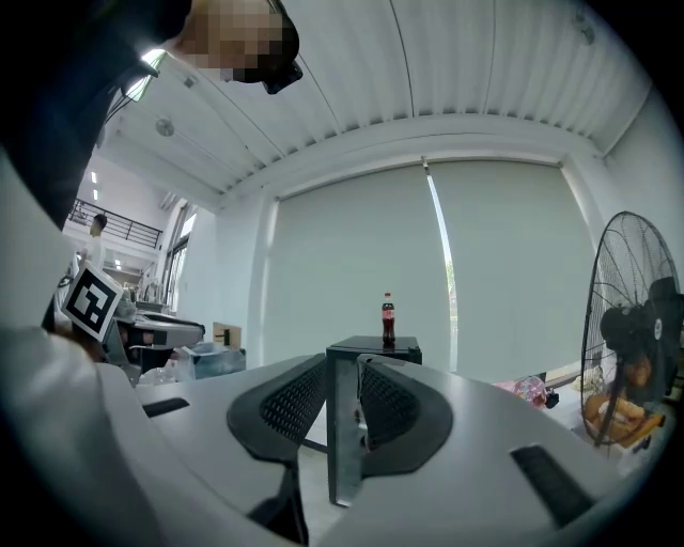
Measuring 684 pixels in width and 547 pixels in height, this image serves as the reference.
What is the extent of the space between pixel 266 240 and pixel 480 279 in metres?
2.009

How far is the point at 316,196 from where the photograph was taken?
162.0 centimetres

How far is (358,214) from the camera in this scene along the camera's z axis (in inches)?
54.73

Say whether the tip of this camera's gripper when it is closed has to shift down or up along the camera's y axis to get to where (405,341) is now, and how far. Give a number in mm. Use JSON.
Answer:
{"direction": "down", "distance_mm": 264}

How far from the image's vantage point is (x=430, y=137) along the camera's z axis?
1.086m

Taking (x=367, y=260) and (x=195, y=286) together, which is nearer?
(x=367, y=260)

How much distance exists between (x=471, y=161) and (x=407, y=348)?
5.676 ft

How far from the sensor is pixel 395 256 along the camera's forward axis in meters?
1.200

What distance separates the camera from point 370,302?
1204 mm

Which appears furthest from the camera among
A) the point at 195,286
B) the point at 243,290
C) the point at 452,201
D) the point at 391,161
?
the point at 195,286

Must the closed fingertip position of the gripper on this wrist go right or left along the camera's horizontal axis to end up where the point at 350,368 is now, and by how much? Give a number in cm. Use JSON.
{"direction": "right", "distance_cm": 3.5}

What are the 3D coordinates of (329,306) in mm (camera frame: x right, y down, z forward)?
(-109, 247, 1321)

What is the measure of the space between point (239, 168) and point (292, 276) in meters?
1.620

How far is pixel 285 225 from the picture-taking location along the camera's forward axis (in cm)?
169.6

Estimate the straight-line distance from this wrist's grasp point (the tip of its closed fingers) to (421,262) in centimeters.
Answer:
118.5

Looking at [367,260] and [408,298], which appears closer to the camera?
[408,298]

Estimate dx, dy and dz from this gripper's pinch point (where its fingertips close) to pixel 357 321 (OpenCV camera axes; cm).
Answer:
(12.0, 29.1, 110.7)

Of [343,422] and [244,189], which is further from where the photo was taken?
[244,189]

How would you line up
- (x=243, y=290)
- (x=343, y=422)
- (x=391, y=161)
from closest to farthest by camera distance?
(x=343, y=422)
(x=391, y=161)
(x=243, y=290)

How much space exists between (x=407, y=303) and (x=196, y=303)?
2743mm

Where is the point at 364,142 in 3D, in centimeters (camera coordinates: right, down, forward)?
(20.9, -126.6, 126.2)

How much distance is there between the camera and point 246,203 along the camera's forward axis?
180.5 cm

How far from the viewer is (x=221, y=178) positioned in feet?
5.748

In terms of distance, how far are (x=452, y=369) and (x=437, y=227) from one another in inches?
41.26

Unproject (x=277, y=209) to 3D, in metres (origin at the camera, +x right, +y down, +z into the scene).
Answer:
(-0.799, -0.812, 1.810)

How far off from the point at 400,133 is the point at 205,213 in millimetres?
3314

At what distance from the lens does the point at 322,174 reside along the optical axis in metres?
1.531
